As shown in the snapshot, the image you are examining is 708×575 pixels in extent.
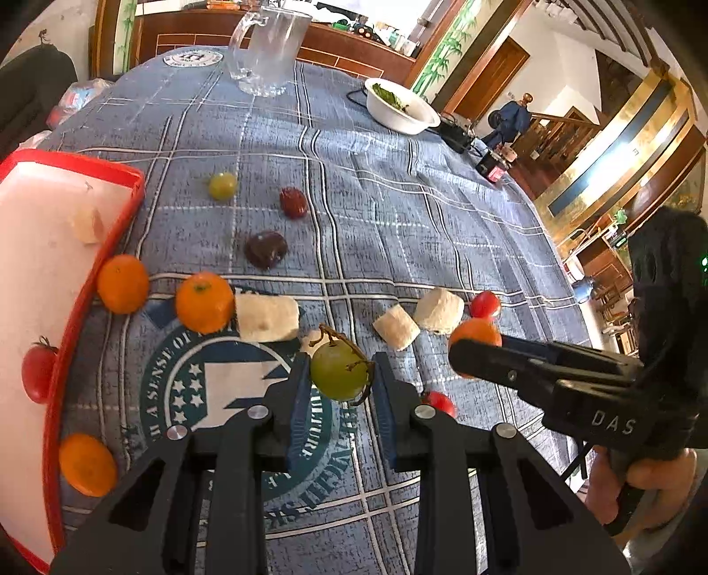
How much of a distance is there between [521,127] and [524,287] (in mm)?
3117

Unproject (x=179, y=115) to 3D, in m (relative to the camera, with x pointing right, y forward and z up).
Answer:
(-0.199, 0.242, 0.216)

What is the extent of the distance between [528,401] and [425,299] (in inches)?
5.17

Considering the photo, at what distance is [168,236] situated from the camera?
16.9cm

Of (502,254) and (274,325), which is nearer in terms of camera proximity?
(274,325)

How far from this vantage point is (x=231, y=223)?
0.195 m

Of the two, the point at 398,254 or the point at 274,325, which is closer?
the point at 274,325

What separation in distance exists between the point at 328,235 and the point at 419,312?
0.098 metres

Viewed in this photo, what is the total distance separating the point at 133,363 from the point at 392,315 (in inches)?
6.77

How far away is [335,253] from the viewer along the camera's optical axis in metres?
0.222

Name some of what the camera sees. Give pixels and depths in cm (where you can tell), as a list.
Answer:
- pale chunk [88,225]
- cherry tomato [37,373]
- red-rimmed white tray [48,283]
- green grape [338,371]: 11.5 cm

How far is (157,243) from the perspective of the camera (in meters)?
0.163

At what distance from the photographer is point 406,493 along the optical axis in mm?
140

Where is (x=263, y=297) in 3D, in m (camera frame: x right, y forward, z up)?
(-0.045, 0.155, -0.004)

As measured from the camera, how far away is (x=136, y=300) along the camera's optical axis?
13.0cm

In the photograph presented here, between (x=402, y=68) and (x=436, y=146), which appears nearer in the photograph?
(x=436, y=146)

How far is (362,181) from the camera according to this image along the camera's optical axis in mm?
285

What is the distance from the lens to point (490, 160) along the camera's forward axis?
0.461m
